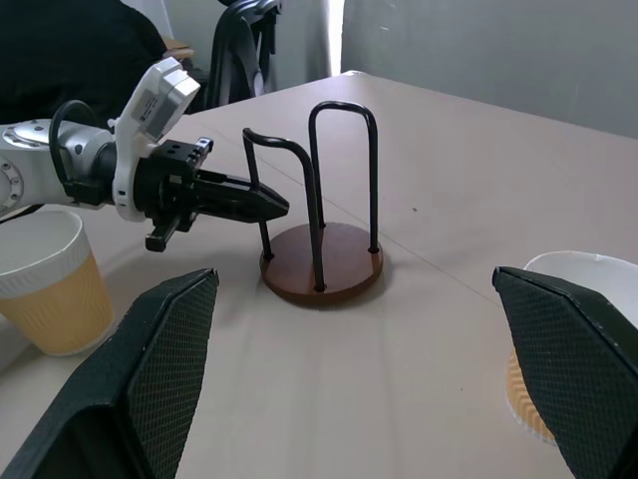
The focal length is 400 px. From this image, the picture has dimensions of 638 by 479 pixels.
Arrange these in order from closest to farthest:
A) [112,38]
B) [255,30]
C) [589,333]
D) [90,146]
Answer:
[589,333] < [90,146] < [112,38] < [255,30]

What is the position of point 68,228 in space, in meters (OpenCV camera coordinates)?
(-0.172, -0.008, 0.274)

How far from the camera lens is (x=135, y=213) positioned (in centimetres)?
29.4

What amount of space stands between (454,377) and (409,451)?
56mm

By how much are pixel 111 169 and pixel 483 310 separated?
0.290 metres

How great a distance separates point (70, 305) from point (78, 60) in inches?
31.52

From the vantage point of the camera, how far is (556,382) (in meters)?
0.077

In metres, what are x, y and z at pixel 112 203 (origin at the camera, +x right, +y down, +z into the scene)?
(-0.155, -0.028, 0.301)

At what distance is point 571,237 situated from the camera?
34.2 cm

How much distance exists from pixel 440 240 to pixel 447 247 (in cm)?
1.1

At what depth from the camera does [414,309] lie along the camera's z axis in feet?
0.953

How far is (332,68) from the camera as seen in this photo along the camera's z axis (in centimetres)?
115.3

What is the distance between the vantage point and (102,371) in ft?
0.198

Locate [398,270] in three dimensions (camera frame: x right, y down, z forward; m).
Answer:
(0.070, 0.026, 0.326)

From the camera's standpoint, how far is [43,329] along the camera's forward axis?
26.4cm

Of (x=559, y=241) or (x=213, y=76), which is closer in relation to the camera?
(x=559, y=241)

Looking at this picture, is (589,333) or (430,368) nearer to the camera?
(589,333)

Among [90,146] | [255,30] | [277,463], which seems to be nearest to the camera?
[277,463]

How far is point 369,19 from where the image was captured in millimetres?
1002

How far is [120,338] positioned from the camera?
67mm

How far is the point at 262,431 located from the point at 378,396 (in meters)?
0.071

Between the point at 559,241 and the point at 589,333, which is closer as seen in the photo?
the point at 589,333

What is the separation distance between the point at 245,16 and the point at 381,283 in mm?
914
